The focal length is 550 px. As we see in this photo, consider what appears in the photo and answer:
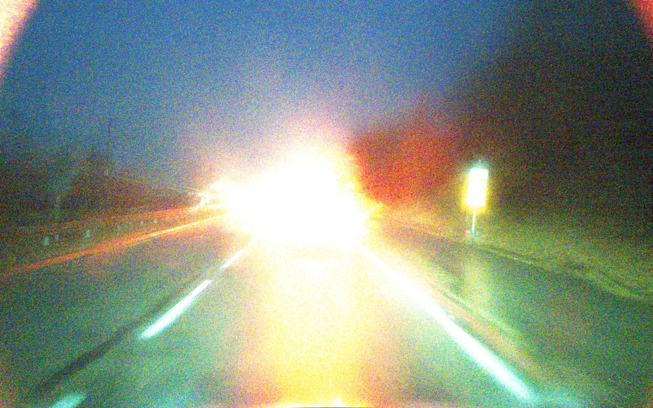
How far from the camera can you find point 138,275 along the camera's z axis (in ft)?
33.1

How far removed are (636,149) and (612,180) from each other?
2.05 m

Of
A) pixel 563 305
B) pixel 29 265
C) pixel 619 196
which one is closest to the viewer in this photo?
pixel 563 305

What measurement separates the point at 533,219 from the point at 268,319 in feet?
43.0

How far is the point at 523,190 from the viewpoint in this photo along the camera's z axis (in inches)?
787

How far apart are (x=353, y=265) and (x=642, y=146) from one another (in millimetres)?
10641

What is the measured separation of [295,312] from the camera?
6989 millimetres

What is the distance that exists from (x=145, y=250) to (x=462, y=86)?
12068 millimetres

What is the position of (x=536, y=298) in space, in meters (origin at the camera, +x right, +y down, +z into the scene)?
(2.84, 1.29, 7.60)

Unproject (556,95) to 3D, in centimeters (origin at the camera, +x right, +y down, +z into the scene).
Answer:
(788, -350, 1924)

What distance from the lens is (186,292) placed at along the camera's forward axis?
8184mm

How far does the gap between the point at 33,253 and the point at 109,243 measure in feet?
12.3

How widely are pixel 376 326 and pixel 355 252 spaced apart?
7812mm

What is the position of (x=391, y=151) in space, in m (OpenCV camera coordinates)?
(6.28, -4.90, 57.27)

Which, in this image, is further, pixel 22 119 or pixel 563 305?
pixel 22 119

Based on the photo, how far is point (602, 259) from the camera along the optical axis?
1179 cm

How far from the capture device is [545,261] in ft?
40.6

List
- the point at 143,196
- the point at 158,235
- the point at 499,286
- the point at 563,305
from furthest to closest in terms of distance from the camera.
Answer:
1. the point at 143,196
2. the point at 158,235
3. the point at 499,286
4. the point at 563,305

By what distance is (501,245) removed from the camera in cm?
1699

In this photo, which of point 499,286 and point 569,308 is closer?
point 569,308

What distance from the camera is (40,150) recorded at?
160 ft

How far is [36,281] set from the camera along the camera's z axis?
9245mm

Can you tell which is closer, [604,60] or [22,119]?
[604,60]
